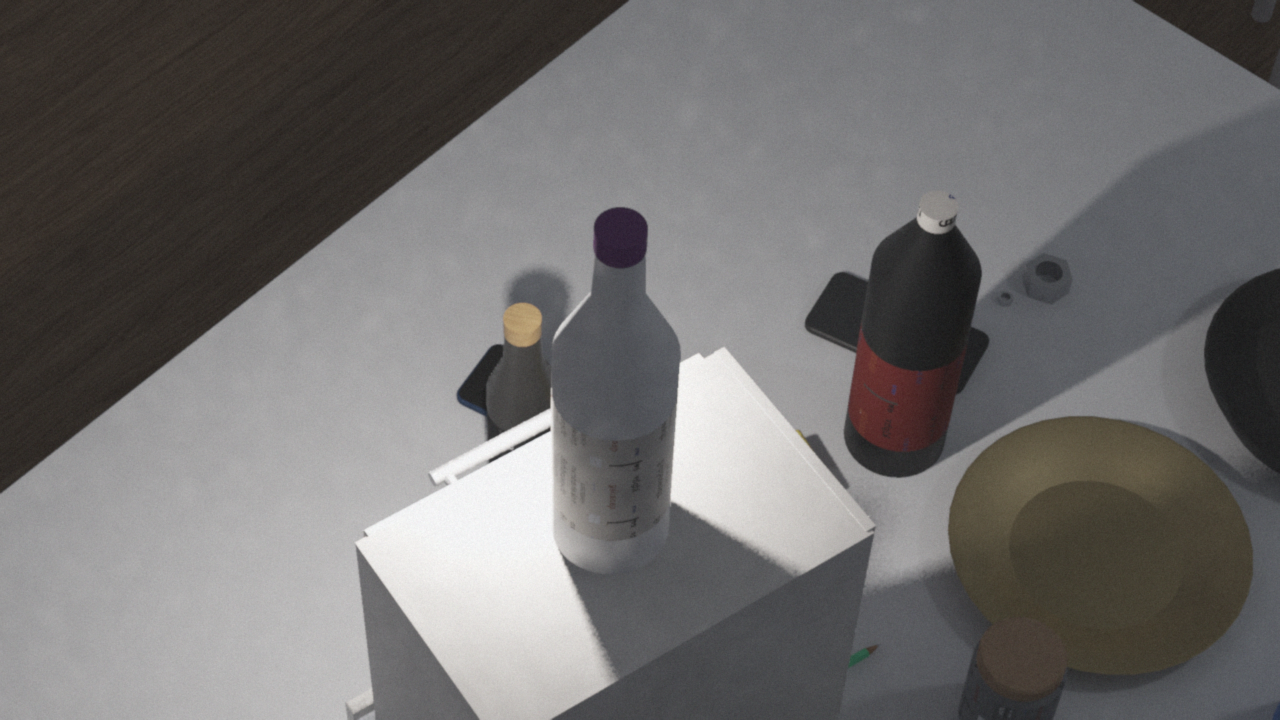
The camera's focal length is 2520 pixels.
Distance (the surface at 437,596, the nut at 1049,269) (metres) = 0.89
range delta the plate at 1102,542 minus the bottle at 614,410 (metres) = 0.67
est. distance the plate at 1102,542 to the bottle at 614,410 (metres) = 0.79
the surface at 437,596 depth from viewpoint (metres) = 1.59
the surface at 1046,512 compared to the surface at 735,421, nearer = surface at 735,421
the nut at 1049,269 camera depth (metres) = 2.29
the surface at 1222,718 depth value (metres) = 2.03
